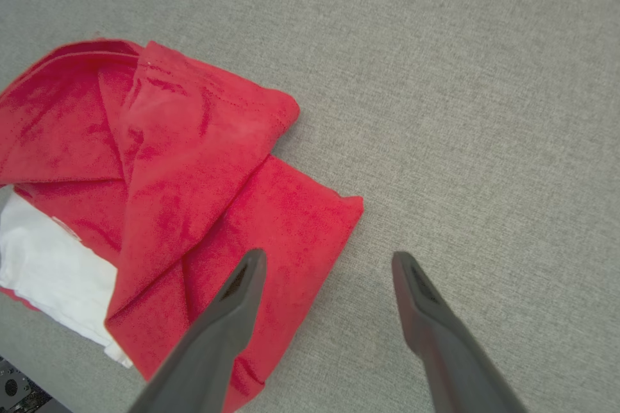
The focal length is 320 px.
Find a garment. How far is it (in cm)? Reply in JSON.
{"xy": [127, 133], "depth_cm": 17.2}
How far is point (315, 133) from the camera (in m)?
0.195
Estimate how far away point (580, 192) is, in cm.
17.0
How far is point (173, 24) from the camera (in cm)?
22.2
